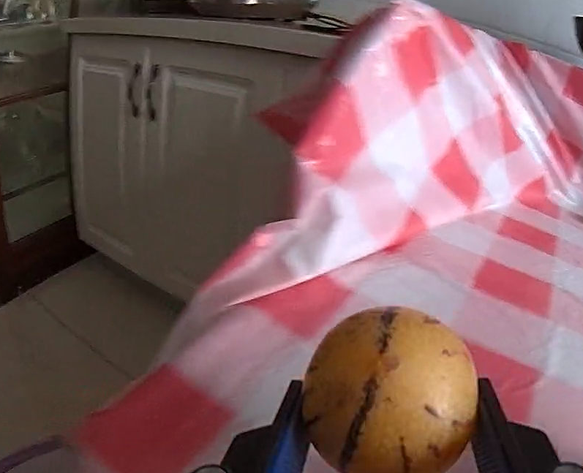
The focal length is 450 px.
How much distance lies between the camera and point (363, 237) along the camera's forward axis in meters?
0.271

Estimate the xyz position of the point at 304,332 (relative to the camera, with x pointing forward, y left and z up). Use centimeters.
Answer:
(22.1, -0.6, -4.7)

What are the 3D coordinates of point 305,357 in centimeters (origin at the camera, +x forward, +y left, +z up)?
(20.6, -0.6, -5.6)

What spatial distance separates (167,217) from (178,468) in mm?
970

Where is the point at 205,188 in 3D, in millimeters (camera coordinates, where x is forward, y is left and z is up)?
(956, 187, 104)

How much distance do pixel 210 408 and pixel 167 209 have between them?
93.9cm

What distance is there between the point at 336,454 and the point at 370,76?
247 mm

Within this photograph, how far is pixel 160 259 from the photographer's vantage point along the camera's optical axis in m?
1.150

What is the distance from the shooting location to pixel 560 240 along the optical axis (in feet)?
1.218

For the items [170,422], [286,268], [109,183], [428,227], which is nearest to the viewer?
[170,422]

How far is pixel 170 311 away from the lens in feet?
4.159

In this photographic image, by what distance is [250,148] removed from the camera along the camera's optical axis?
2.780ft

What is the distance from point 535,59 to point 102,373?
1.117 m

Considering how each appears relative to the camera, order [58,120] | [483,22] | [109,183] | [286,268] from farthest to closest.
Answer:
[58,120], [109,183], [483,22], [286,268]

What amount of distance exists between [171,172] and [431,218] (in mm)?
790

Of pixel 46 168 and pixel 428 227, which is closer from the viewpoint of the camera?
pixel 428 227

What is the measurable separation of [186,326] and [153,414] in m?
0.069

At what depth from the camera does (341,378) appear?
0.091 m

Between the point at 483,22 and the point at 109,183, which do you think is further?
the point at 109,183

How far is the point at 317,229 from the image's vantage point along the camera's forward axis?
9.91 inches

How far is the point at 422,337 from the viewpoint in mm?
95

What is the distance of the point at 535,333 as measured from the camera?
23.8 centimetres

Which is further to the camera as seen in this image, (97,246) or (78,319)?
(97,246)
